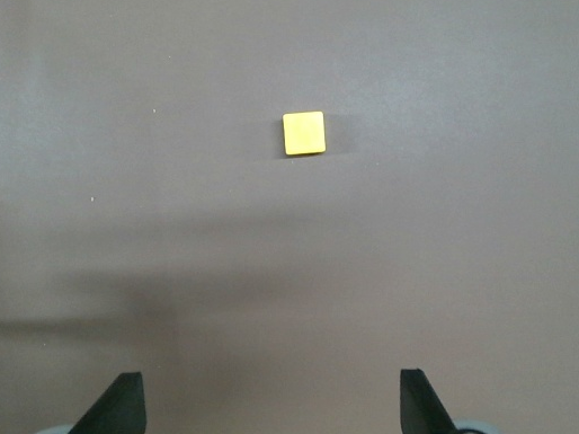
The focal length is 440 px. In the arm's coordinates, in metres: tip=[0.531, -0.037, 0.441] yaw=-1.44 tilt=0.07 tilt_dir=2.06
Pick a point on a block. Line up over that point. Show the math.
Block: at (304, 133)
Where the gripper would land: (312, 217)
Error right in the picture ≈ -0.007 m
Error up in the picture ≈ 0.112 m
Picture right, in the arm's axes = (cos(yaw), sin(yaw)) = (cos(-1.44), sin(-1.44)) = (0.130, -0.991)
Picture up, in the arm's axes = (-sin(yaw), cos(yaw)) = (0.991, 0.130)
Move = error right × picture right + error up × picture up = -0.007 × (0.130, -0.991) + 0.112 × (0.991, 0.130) = (0.110, 0.021) m
New position = tip + move = (0.531, -0.037) + (0.110, 0.021) = (0.641, -0.016) m
Length of the move = √(0.110² + 0.021²) = 0.112 m
Already lined up (within 0.02 m)? 0.112 ≥ 0.02, so no
